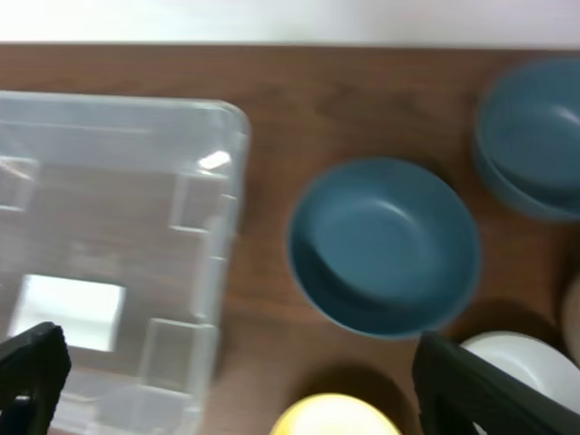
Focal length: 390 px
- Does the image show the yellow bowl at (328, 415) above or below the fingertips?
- In the image, the yellow bowl at (328, 415) is below the fingertips.
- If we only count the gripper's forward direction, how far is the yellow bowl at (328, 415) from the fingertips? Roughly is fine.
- The forward distance from the fingertips along the gripper's axis to the yellow bowl at (328, 415) is 18 cm.
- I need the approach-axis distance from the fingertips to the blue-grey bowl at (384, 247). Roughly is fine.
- Only counting the approach direction, the blue-grey bowl at (384, 247) is forward of the fingertip plane by 29 cm.
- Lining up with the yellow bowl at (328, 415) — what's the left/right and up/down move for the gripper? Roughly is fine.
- In the wrist camera view, aligning the jaws with the yellow bowl at (328, 415) takes a move of 8 cm to the right and 24 cm down.
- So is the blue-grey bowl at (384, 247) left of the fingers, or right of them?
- Relative to the end effector, the blue-grey bowl at (384, 247) falls on the right.
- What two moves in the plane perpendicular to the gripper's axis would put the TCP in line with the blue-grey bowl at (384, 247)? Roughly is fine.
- In the gripper frame, pointing the fingers straight at the blue-grey bowl at (384, 247) calls for a shift of 16 cm to the right and 13 cm down.
